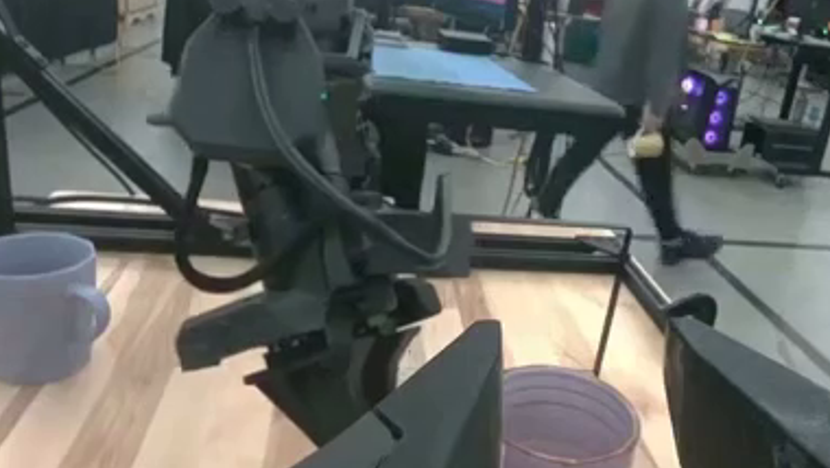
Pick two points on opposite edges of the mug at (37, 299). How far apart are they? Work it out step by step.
Real span: about 12.2 cm
Edge pixels: (21, 234), (59, 380)
Span in pixels = sqrt((59 - 21)^2 + (380 - 234)^2) = 151 px
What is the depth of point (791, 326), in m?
2.714
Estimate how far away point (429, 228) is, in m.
0.368
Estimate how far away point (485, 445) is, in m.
0.087
